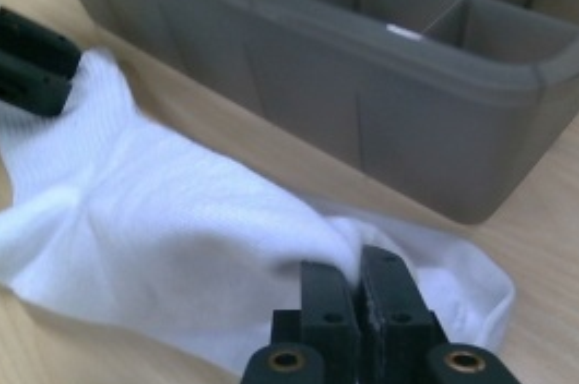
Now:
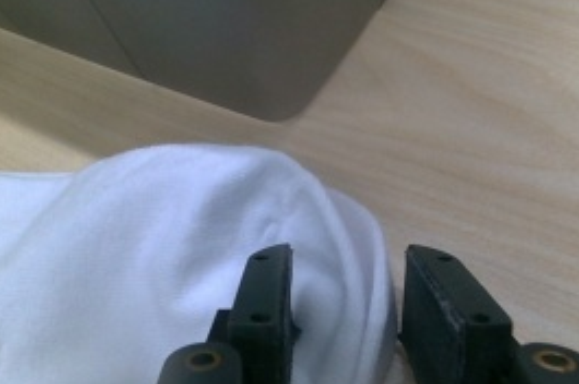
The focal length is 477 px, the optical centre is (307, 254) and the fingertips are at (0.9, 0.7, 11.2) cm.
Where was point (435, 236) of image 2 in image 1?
out of view
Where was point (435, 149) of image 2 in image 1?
out of view
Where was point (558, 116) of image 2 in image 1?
out of view
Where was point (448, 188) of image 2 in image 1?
out of view
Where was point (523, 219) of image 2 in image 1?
out of view
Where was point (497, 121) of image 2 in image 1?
out of view
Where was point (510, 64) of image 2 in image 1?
out of view
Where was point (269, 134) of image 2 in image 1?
[459, 232]
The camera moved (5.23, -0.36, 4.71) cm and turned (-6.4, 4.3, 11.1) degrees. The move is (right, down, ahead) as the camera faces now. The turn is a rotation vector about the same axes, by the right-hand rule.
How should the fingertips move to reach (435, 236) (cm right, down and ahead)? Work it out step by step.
In image 1: out of view, so can't triangulate
Depth ≈ 12.4 cm
Right of the camera = (x - centre x) * depth / focal length = (435 - 307) * 12.4 / 477 = 3.3 cm
Down from the camera = (y - centre y) * depth / focal length = (236 - 254) * 12.4 / 477 = -0.5 cm
From the fingertips = (right, down, depth) - fingertips = (3.3, -0.5, 12.4) - (0.9, 0.7, 11.2) = (2.4, -1.2, 1.2) cm
Between the fingers? maybe
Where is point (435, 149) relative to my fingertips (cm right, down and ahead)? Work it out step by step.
In image 1: out of view, so can't triangulate
Depth ≈ 13.5 cm
Right of the camera = (x - centre x) * depth / focal length = (435 - 307) * 13.5 / 477 = 3.6 cm
Down from the camera = (y - centre y) * depth / focal length = (149 - 254) * 13.5 / 477 = -3.0 cm
From the fingertips = (right, down, depth) - fingertips = (3.6, -3.0, 13.5) - (0.9, 0.7, 11.2) = (2.7, -3.7, 2.3) cm
Between the fingers? no
